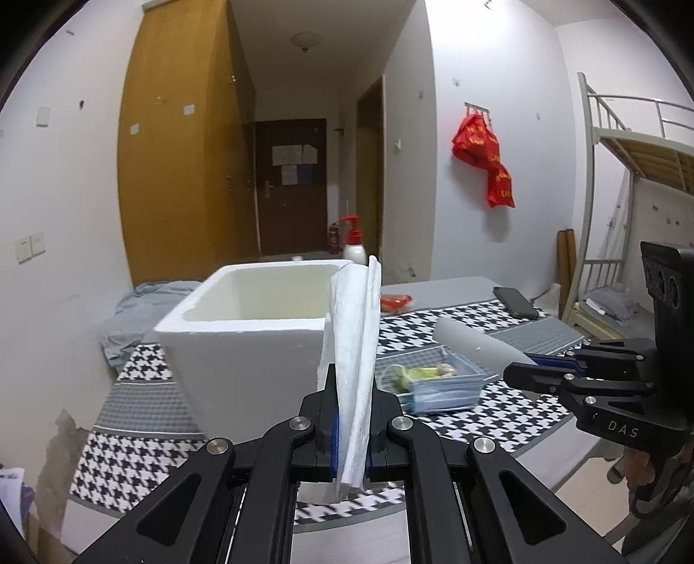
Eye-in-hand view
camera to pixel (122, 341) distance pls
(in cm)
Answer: about 88.0 centimetres
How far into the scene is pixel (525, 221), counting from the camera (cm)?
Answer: about 159.8 centimetres
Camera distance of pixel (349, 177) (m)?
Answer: about 3.025 metres
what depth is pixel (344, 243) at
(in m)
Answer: about 3.731 metres
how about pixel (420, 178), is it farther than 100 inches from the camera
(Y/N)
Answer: N
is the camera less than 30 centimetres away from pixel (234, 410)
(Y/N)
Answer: Y
